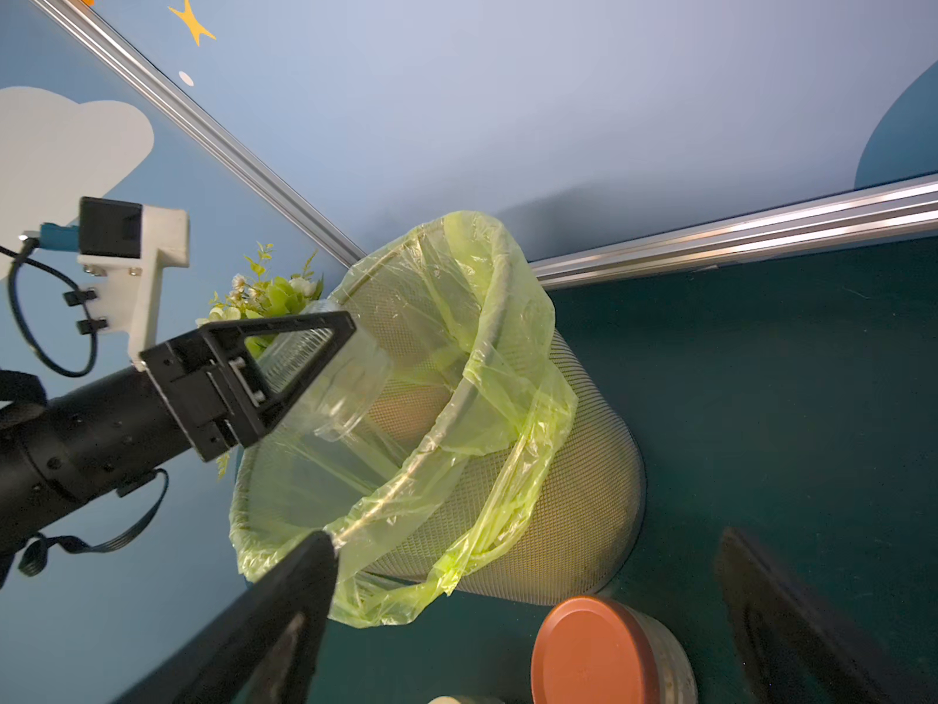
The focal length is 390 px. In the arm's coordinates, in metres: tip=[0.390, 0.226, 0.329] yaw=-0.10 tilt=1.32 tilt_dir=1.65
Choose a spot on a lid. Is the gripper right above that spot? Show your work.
Lid: pixel (592, 656)
Spot straight below the gripper: (771, 696)
Offset right in the picture ≈ -0.082 m
Offset up in the picture ≈ 0.013 m
Picture right, in the arm's axes = (cos(yaw), sin(yaw)) = (cos(-0.10), sin(-0.10)) = (0.995, -0.100)
Picture up, in the arm's axes = (-sin(yaw), cos(yaw)) = (0.100, 0.995)
Move = offset right × picture right + offset up × picture up = -0.082 × (0.995, -0.100) + 0.013 × (0.100, 0.995) = (-0.080, 0.021) m
Target = tip + move = (0.390, 0.226) + (-0.080, 0.021) = (0.310, 0.247) m
Distance to move = √((-0.080)² + 0.021²) = 0.083 m
Lined up (within 0.02 m)? 0.083 ≥ 0.02, so no
